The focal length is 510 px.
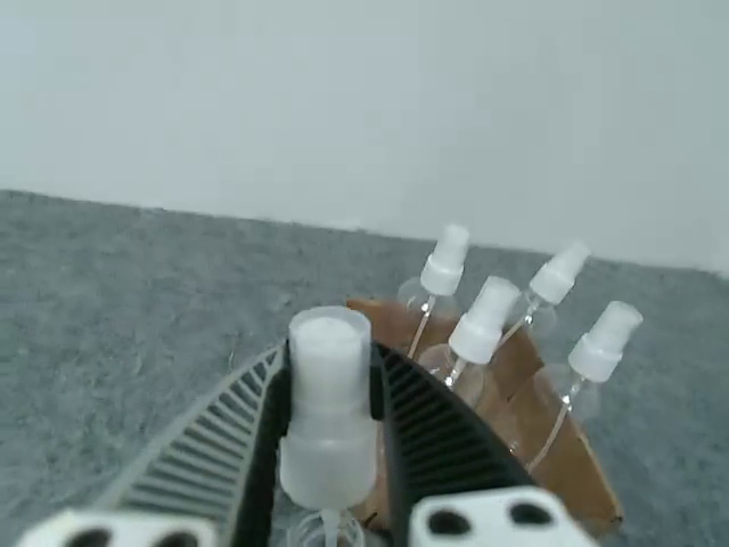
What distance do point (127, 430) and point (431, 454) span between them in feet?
0.848

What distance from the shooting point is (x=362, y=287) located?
1.512 ft

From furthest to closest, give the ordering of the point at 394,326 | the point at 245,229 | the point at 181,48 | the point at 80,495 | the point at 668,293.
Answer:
the point at 668,293 → the point at 245,229 → the point at 181,48 → the point at 394,326 → the point at 80,495

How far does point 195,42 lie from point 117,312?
0.207 metres

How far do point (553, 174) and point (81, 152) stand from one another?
1.473ft

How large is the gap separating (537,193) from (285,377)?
0.500 m

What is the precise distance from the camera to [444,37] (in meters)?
0.424

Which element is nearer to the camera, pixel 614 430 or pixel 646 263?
pixel 614 430

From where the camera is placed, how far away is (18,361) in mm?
311

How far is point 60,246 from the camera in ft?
1.297

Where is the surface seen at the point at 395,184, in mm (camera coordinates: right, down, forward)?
(33, -91, 510)

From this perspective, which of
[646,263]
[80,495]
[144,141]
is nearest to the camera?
[80,495]

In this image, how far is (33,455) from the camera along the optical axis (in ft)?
0.886

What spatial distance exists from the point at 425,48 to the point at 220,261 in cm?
24.6

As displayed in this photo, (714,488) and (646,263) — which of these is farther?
(646,263)

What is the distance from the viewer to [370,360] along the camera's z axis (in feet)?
0.418

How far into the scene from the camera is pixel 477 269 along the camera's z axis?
543 millimetres

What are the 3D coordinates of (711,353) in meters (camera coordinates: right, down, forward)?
(0.367, 0.082, 0.542)

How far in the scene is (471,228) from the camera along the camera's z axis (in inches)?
22.47

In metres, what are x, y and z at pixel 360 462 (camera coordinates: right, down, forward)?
(0.000, 0.050, 0.139)

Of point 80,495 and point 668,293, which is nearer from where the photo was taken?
point 80,495

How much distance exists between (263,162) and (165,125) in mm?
85

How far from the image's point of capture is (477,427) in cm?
9.5
